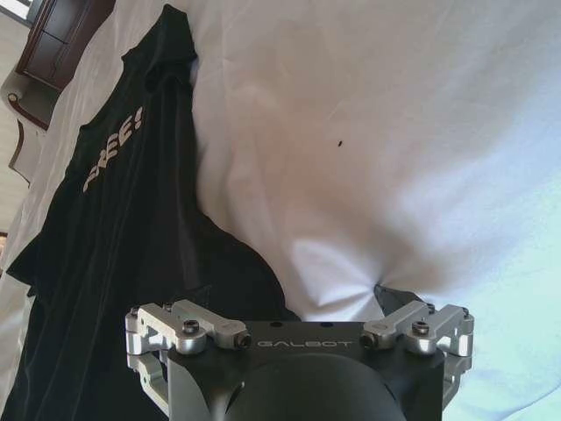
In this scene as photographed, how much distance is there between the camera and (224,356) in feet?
0.386

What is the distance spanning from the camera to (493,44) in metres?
0.169

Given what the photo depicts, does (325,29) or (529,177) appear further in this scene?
(325,29)

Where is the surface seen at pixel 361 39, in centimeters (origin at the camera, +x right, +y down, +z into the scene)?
(5.7, -11.6, 22.7)

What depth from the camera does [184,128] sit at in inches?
14.24

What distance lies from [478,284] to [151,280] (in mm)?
263

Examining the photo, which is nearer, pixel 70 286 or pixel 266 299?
pixel 266 299

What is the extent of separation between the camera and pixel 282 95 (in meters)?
0.270

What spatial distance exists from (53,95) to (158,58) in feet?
10.334

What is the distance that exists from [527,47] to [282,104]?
15.6 centimetres

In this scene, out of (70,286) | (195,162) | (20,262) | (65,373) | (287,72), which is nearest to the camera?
(287,72)

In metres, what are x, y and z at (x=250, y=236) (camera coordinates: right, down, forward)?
(-0.020, 0.017, 0.258)

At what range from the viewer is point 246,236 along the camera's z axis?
260 mm

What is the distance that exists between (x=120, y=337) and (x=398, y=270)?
0.250 m

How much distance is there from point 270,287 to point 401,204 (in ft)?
0.332

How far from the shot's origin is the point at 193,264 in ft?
0.859

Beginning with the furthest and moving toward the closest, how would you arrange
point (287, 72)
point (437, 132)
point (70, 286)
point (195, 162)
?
1. point (70, 286)
2. point (195, 162)
3. point (287, 72)
4. point (437, 132)

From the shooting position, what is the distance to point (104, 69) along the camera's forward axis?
34.71 inches

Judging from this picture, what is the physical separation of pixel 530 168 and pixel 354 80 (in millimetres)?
114

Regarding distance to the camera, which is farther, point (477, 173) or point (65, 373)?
point (65, 373)

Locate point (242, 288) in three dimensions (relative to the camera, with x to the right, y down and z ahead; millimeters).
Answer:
(-24, 51, 238)

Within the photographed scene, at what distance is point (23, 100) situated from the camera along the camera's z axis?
2.604 m

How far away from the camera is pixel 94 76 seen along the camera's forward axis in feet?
3.056
